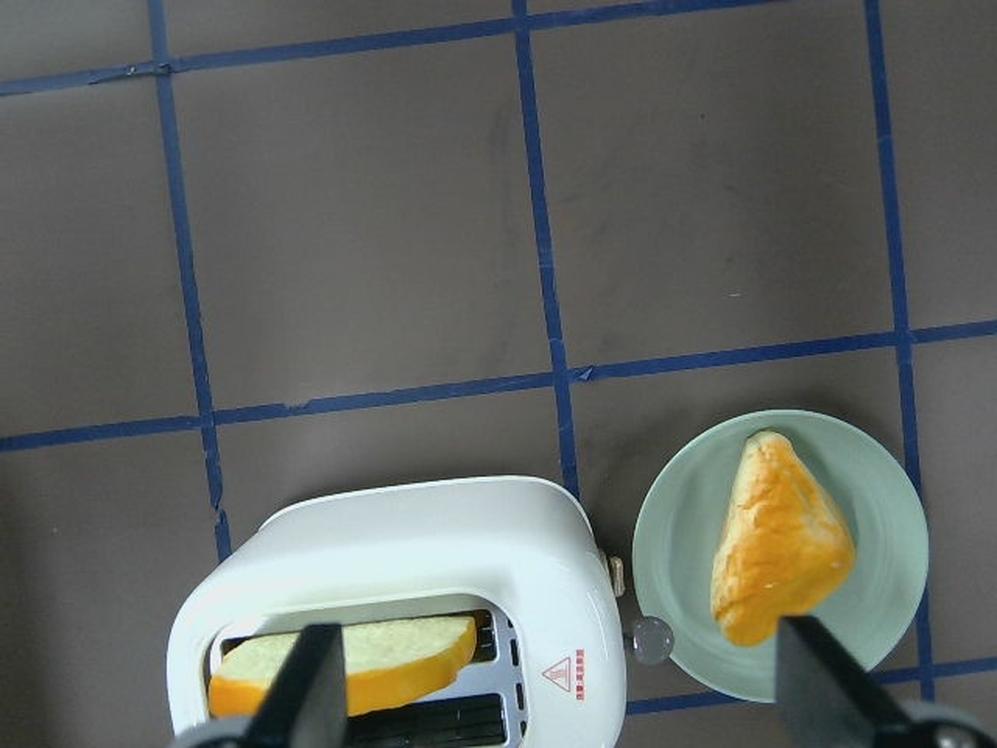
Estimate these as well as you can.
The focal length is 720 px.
[request] The toaster at (x=390, y=560) — left of the gripper or not? Yes or no?
[reply] Yes
[request] find the forward offset of the toaster at (x=390, y=560) from the fingertips along the approach axis
Write numbers in words.
[reply] Nineteen centimetres
